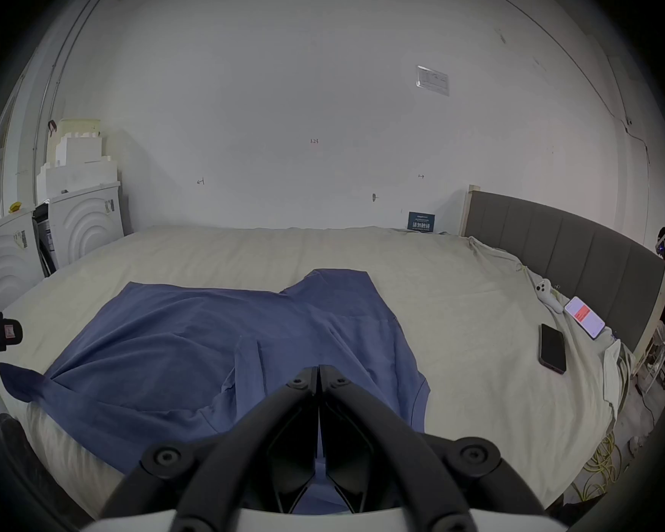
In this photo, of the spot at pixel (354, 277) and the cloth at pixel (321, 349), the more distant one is the spot at pixel (354, 277).
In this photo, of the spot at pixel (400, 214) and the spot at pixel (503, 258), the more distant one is the spot at pixel (400, 214).
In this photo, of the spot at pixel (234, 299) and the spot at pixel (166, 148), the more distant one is the spot at pixel (166, 148).
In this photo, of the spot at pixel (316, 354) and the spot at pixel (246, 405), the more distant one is the spot at pixel (316, 354).
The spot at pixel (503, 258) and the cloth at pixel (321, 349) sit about 86.8 cm from each other.
